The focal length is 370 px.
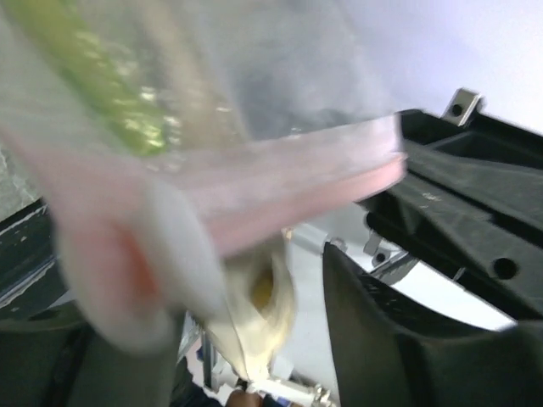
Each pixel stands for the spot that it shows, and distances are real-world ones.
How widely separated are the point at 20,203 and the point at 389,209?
31.1cm

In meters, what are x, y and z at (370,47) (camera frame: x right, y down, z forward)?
(0.188, -0.297, 0.693)

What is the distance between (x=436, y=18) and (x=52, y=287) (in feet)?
2.245

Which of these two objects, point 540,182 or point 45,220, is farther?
point 45,220

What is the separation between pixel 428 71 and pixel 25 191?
651mm

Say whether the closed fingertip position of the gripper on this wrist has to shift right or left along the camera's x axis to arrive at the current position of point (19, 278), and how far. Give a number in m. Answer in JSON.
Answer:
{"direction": "left", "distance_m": 0.232}

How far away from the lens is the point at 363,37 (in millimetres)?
691

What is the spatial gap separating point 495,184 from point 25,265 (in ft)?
1.265

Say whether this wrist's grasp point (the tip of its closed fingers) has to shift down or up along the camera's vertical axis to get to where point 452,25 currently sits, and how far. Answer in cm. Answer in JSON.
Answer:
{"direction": "up", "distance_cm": 31.4}

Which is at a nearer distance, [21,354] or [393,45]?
[21,354]

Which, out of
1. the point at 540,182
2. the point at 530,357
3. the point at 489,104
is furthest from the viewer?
the point at 489,104

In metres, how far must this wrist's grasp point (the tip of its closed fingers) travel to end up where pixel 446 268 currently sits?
0.084

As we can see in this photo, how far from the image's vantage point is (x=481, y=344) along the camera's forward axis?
42mm

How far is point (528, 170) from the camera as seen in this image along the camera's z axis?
0.386 feet

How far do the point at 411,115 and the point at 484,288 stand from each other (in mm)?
83

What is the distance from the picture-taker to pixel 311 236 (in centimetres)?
98.8

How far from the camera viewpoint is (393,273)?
810 millimetres

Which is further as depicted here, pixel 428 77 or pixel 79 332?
pixel 428 77

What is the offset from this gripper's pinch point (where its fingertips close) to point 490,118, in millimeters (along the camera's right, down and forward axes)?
(106, -57, 16)

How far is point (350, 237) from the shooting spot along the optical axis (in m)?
0.993

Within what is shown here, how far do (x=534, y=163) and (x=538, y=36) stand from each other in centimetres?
56.6

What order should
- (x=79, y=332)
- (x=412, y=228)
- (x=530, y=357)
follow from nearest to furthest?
(x=530, y=357) < (x=79, y=332) < (x=412, y=228)

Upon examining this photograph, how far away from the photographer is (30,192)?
1.049 ft

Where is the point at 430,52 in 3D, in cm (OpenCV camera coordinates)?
(28.1, -26.7, 64.3)

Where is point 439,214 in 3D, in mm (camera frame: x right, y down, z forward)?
(54, 3, 117)

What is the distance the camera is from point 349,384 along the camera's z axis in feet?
0.336

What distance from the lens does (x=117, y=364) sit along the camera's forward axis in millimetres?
81
